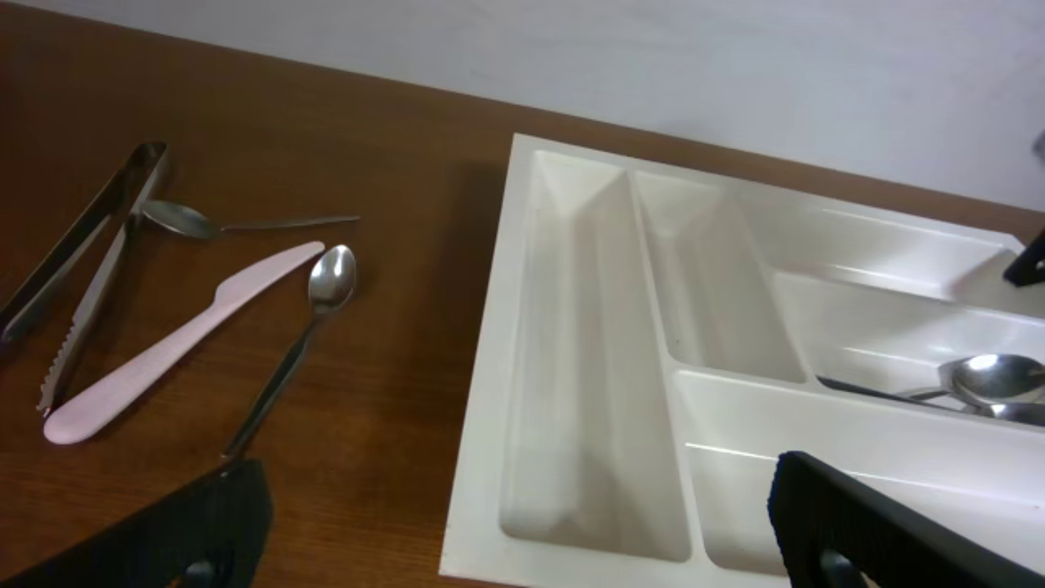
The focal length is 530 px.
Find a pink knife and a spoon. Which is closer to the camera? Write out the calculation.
Pink knife: pixel (92, 409), depth ≈ 23.1 cm
Spoon: pixel (332, 280), depth ≈ 30.7 cm
Comparison: 23.1 < 30.7
Closer to the camera: pink knife
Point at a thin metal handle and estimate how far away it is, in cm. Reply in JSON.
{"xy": [288, 366], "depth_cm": 27.5}
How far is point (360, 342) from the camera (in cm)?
29.7
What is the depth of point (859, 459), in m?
0.29
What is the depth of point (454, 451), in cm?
25.7
